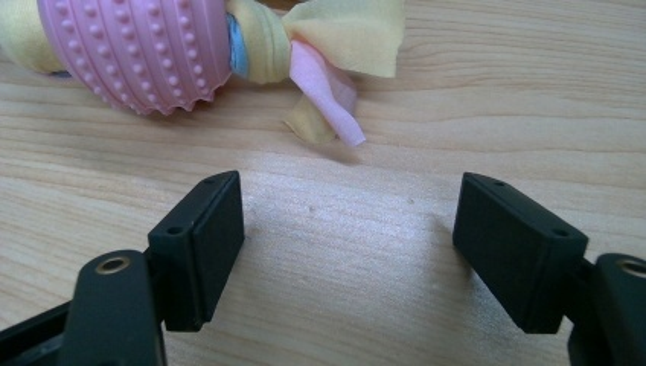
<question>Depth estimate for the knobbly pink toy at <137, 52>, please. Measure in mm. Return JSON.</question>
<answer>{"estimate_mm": 89}</answer>
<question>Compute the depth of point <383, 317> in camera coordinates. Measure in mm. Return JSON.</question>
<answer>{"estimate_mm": 93}</answer>
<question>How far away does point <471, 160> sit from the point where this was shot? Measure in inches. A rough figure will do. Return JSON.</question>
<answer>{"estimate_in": 5}</answer>
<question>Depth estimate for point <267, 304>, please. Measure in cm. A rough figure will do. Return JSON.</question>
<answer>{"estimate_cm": 9}</answer>
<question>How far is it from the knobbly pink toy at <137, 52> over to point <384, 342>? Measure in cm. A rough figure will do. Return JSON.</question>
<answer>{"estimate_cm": 10}</answer>
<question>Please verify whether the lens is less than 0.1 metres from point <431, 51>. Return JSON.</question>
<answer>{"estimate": false}</answer>
